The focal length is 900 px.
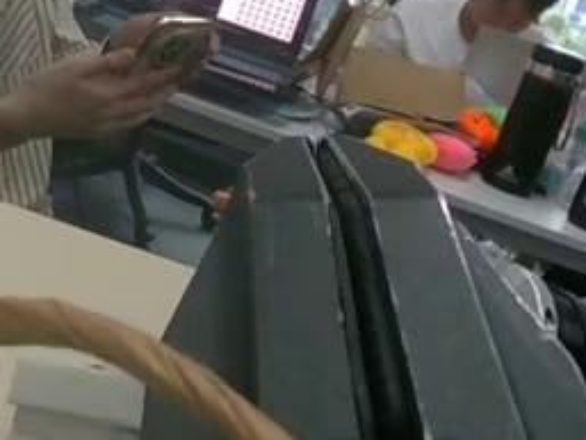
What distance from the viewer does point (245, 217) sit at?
3.04 inches

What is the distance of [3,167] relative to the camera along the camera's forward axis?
104.6 centimetres

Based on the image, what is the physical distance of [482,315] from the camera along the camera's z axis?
7.2 centimetres

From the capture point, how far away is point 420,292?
2.81 inches

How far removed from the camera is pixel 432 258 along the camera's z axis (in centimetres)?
7.5

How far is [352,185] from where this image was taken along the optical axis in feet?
0.266

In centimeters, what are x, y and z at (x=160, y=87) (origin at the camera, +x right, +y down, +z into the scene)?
(-12.9, -12.7, 85.5)

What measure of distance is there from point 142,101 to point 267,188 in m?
0.798

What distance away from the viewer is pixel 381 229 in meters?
0.076

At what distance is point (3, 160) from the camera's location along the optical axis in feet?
3.417

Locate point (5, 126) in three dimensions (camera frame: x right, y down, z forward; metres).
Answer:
(-0.286, -0.092, 0.869)

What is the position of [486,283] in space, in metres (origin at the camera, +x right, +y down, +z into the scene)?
(0.015, 0.005, 0.075)

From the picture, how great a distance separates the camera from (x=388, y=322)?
0.227 ft
